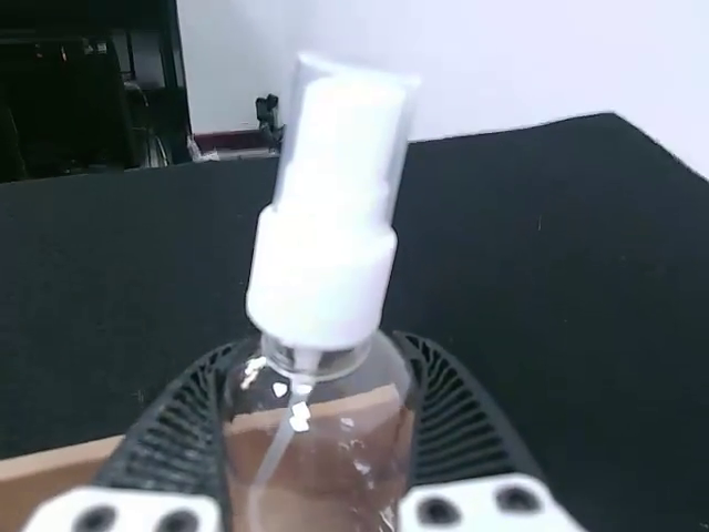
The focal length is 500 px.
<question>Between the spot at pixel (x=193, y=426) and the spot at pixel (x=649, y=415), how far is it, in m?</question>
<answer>Roughly 0.201 meters</answer>
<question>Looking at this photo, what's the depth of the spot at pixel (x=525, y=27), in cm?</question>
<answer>Roughly 52.8 centimeters</answer>
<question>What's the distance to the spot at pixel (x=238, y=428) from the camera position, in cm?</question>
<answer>Roughly 10.3 centimeters</answer>
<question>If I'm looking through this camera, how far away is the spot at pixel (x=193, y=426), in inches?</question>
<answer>Roughly 3.7 inches</answer>
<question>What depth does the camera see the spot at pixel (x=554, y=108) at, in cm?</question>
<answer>Roughly 50.3 centimeters</answer>
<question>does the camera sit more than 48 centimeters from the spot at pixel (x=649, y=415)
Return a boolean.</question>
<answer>False</answer>
